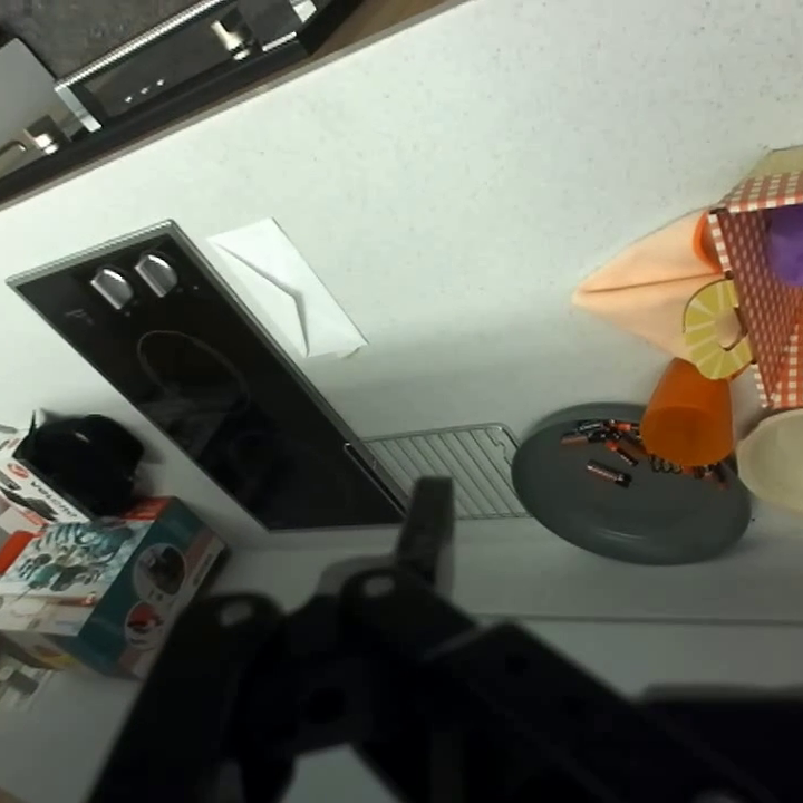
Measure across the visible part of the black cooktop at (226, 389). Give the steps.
Real size ~ 48.4 cm
Edges: (88, 251), (362, 524)
Size in the image = sqrt((362 - 88)**2 + (524 - 251)**2) = 387 px
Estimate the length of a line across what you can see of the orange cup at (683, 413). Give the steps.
Real size ~ 7.7 cm
Edges: (651, 399), (731, 436)
Size in the image = sqrt((731 - 651)**2 + (436 - 399)**2) = 88 px
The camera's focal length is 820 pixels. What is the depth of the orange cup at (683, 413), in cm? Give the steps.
Depth = focal length * real size / size in the image = 820 * 7.7 / 88 = 71.8 cm
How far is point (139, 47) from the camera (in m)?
1.021
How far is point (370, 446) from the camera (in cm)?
99.4
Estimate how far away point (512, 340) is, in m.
0.789
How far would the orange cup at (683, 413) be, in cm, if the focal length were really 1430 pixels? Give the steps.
Depth = focal length * real size / size in the image = 1430 * 7.7 / 88 = 125.1 cm
